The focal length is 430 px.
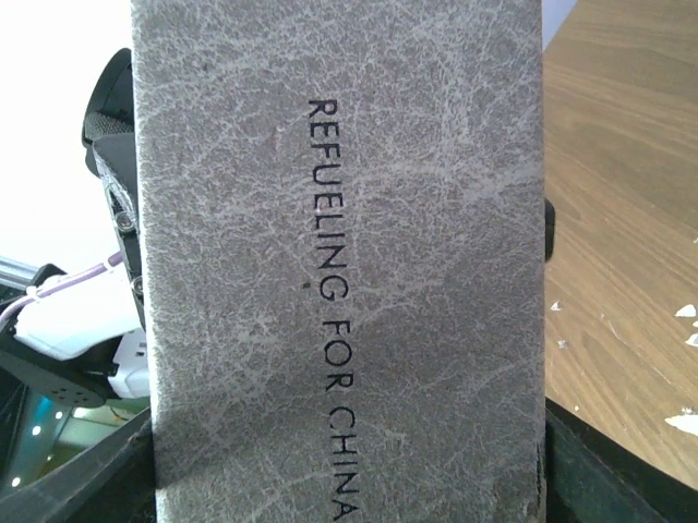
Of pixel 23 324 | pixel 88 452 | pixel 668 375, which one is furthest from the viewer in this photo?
pixel 23 324

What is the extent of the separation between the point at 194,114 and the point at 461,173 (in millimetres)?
43

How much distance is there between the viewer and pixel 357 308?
6.7cm

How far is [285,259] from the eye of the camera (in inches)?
2.68

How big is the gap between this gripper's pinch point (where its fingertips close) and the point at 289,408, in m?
0.030

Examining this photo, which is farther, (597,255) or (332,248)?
(597,255)

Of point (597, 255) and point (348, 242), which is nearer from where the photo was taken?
point (348, 242)

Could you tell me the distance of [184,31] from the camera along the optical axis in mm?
66

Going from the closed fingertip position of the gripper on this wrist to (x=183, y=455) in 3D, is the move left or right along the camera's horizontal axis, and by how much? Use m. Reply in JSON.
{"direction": "left", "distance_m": 0.028}

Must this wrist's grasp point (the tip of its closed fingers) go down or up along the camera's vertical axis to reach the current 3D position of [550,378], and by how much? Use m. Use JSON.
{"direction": "down", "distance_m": 0.066}

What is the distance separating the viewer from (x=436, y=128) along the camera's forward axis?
0.215 feet

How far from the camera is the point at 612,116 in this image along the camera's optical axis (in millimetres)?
404

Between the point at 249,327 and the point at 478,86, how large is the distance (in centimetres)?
5.2

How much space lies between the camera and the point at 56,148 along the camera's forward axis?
601 mm

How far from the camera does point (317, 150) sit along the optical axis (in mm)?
66

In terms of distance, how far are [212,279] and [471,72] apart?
0.052 meters

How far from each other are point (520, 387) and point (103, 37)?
0.637 metres

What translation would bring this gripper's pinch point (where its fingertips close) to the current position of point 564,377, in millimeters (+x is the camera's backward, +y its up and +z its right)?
(-254, -61, 176)

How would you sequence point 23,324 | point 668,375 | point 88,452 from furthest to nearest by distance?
point 23,324 → point 668,375 → point 88,452

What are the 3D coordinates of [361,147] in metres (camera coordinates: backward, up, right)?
(-0.066, 0.018, 0.002)

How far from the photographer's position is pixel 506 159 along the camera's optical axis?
6.6cm

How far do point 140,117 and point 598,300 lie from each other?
1.217 feet

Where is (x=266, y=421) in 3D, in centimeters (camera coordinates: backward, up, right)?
(-7.0, -2.6, -1.4)

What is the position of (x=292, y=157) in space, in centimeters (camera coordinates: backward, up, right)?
(-6.7, 1.7, -0.9)

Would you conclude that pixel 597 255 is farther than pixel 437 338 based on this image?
Yes

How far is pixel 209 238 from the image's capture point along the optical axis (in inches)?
2.69

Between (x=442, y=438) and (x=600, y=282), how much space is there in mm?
344
